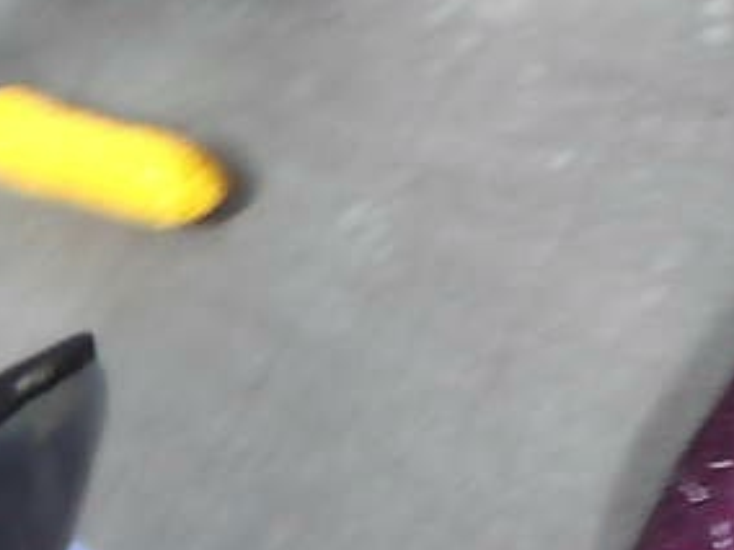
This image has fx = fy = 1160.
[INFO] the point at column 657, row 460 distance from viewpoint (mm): 397
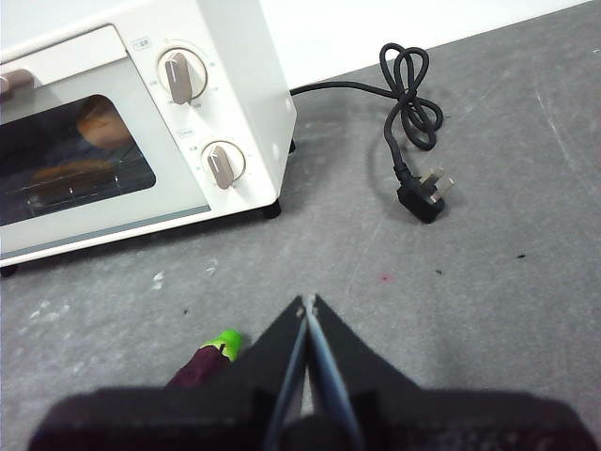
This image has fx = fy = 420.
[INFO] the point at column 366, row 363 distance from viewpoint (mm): 89
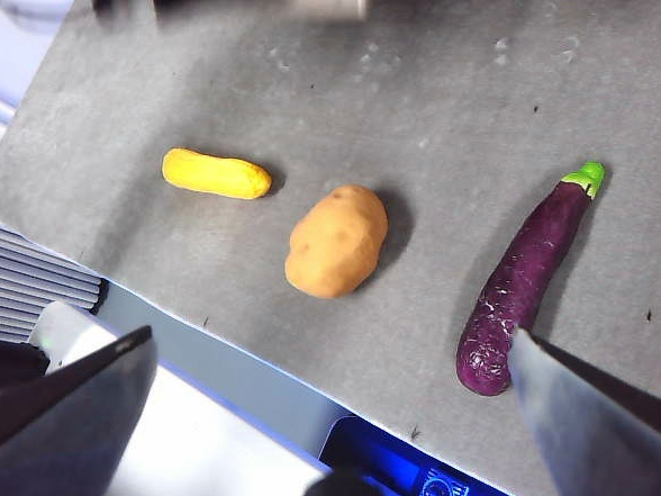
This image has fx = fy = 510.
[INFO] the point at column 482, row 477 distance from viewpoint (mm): 319
